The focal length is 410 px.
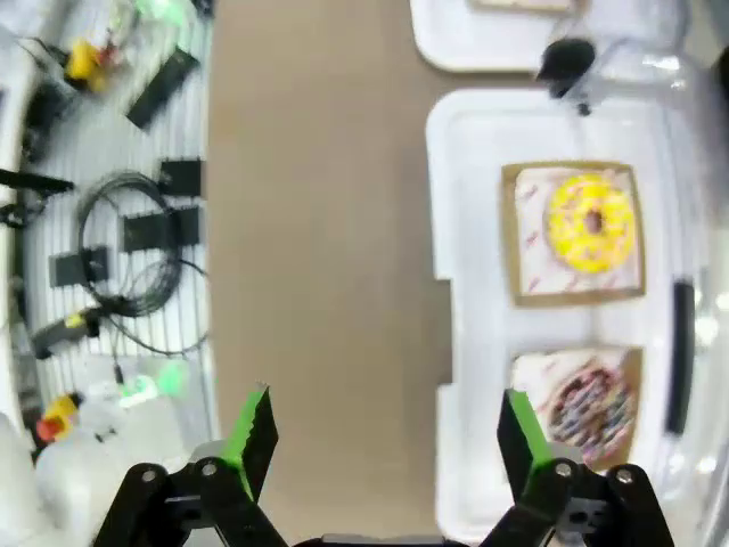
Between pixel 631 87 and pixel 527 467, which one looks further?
pixel 631 87

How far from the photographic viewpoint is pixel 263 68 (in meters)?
0.41

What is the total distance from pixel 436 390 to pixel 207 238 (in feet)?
0.94

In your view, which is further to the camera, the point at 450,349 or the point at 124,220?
the point at 124,220

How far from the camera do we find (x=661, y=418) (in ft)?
1.17

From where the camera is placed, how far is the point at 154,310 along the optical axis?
58.6 centimetres

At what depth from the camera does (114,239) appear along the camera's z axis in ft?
1.95

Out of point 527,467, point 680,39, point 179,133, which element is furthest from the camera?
point 179,133

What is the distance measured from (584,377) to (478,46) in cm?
34.7

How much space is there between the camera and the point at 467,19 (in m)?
0.37

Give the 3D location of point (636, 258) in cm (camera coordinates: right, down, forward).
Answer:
(26.9, -2.4, 34.8)

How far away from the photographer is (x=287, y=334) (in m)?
0.41

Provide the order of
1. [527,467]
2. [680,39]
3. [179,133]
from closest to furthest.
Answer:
[527,467] → [680,39] → [179,133]

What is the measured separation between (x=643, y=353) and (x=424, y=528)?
0.970 ft

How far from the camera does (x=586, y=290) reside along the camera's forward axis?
36.7cm

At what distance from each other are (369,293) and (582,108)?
0.900 ft

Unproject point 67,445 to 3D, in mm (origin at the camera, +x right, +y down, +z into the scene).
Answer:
(-356, 195, 378)

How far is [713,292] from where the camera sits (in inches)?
13.63

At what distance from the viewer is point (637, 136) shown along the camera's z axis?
0.36 m

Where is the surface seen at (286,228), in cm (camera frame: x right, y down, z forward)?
(-7.9, -5.5, 41.2)

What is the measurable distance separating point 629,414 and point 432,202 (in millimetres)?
287

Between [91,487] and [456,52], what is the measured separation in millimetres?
614

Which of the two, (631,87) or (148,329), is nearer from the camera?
(631,87)
